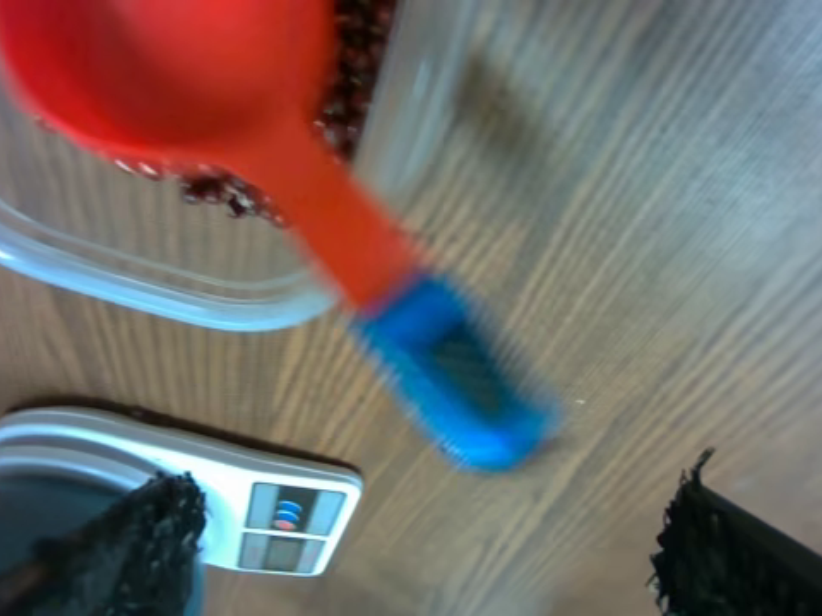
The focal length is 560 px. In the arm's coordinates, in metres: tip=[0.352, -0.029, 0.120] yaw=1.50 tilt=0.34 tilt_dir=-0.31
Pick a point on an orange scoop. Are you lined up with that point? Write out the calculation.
Orange scoop: at (178, 82)
Going straight down, the gripper lands at: (453, 346)
Offset right in the picture ≈ -0.062 m
Offset up in the picture ≈ 0.044 m
Picture right, in the arm's axes = (cos(yaw), sin(yaw)) = (cos(1.50), sin(1.50)) = (0.071, 0.997)
Picture up, in the arm's axes = (-sin(yaw), cos(yaw)) = (-0.997, 0.071)
Move = offset right × picture right + offset up × picture up = -0.062 × (0.071, 0.997) + 0.044 × (-0.997, 0.071) = (-0.048, -0.059) m
Goal = tip + move = (0.352, -0.029) + (-0.048, -0.059) = (0.304, -0.088) m
Distance to move = √((-0.048)² + (-0.059)²) = 0.076 m
Lined up (within 0.02 m)? 0.076 ≥ 0.02, so no
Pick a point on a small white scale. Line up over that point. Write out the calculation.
Small white scale: at (281, 498)
Going straight down, the gripper lands at: (453, 346)
Offset right in the picture ≈ -0.104 m
Offset up in the picture ≈ -0.219 m
Picture right, in the arm's axes = (cos(yaw), sin(yaw)) = (cos(1.50), sin(1.50)) = (0.071, 0.997)
Picture up, in the arm's axes = (-sin(yaw), cos(yaw)) = (-0.997, 0.071)
Move = offset right × picture right + offset up × picture up = -0.104 × (0.071, 0.997) + (-0.219) × (-0.997, 0.071) = (0.211, -0.119) m
Goal = tip + move = (0.352, -0.029) + (0.211, -0.119) = (0.563, -0.148) m
Distance to move = √(0.211² + (-0.119)²) = 0.242 m
Already lined up (within 0.02 m)? 0.242 ≥ 0.02, so no
